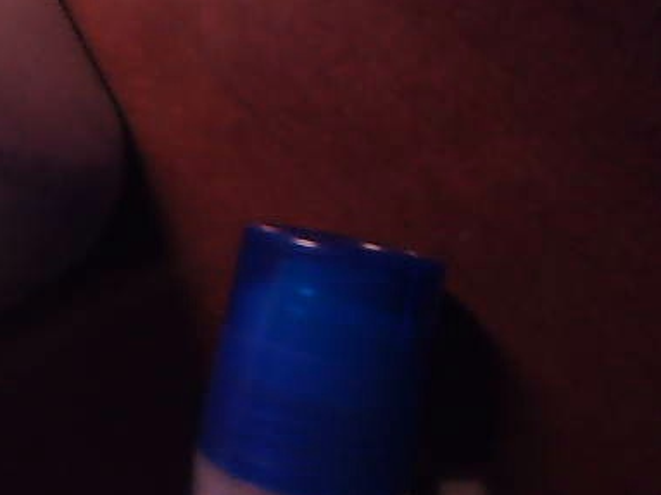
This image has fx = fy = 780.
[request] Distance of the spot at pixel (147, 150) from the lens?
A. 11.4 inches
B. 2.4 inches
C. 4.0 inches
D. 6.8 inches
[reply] D
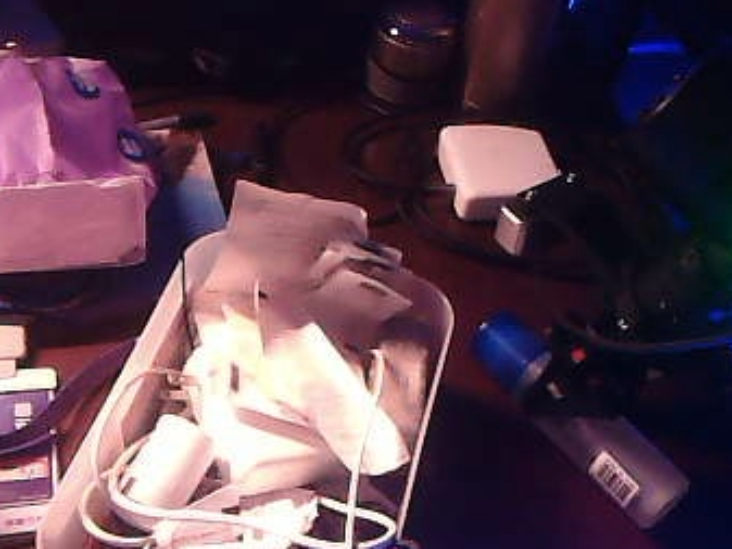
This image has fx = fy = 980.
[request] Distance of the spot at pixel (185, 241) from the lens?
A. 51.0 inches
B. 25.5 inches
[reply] B
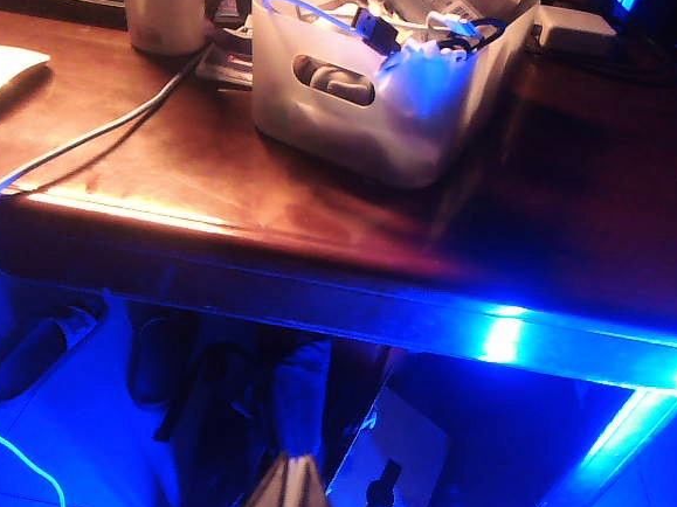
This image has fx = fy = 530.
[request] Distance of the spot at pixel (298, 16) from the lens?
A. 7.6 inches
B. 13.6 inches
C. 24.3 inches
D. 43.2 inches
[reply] B
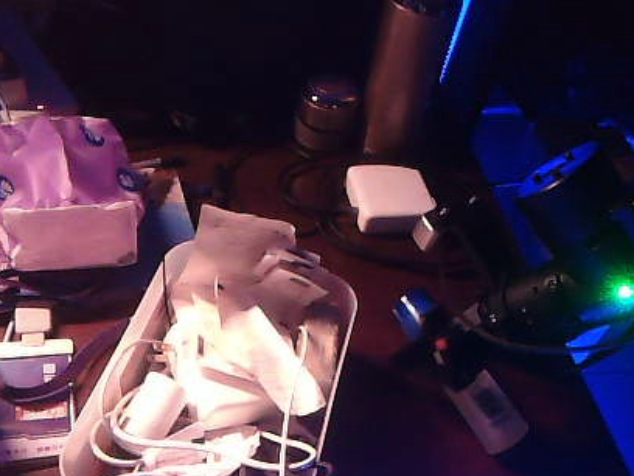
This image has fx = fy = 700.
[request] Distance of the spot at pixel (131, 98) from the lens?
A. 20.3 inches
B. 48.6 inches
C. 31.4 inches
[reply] C
